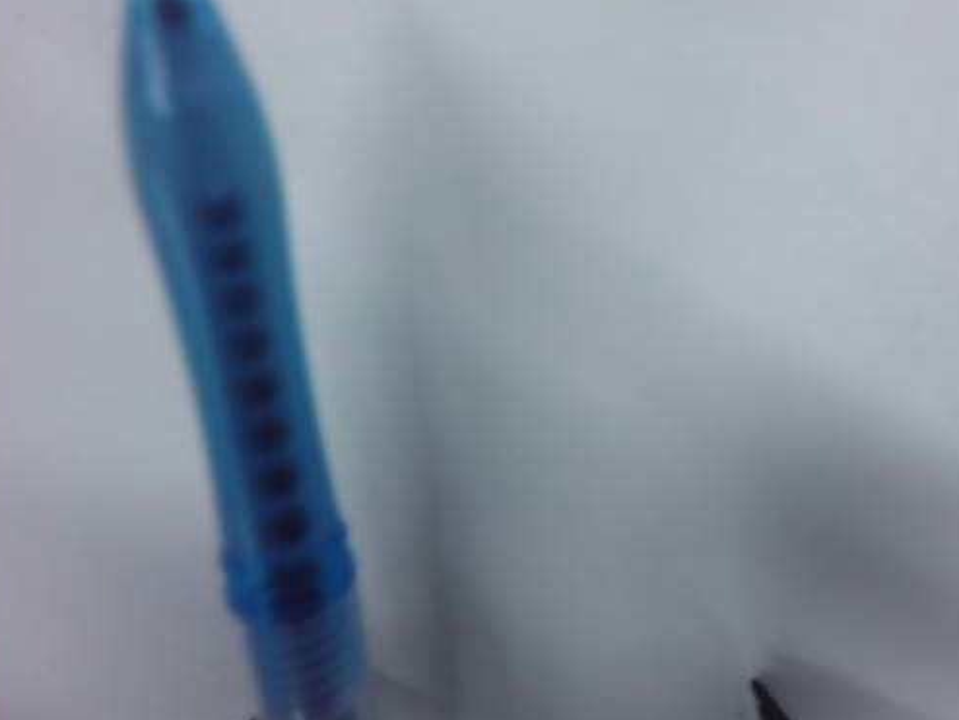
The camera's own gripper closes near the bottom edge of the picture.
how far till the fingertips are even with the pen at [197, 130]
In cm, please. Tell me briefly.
Around 2.1cm to go.

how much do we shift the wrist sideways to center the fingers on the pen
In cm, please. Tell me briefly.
Best guess: 3.1cm left.

